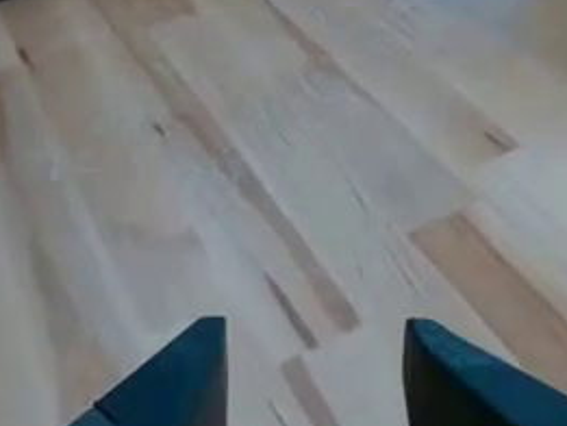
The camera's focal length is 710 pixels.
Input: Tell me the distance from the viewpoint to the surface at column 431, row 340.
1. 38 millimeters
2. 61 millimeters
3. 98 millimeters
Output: 3
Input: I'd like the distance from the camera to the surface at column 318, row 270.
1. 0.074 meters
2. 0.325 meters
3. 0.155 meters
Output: 2
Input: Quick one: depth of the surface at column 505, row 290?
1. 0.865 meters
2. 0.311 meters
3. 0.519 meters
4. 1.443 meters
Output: 2
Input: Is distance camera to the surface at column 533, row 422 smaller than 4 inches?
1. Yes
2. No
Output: 1
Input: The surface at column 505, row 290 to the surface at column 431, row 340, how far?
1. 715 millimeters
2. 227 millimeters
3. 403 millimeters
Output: 2
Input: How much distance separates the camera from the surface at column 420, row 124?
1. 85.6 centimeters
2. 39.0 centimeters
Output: 2
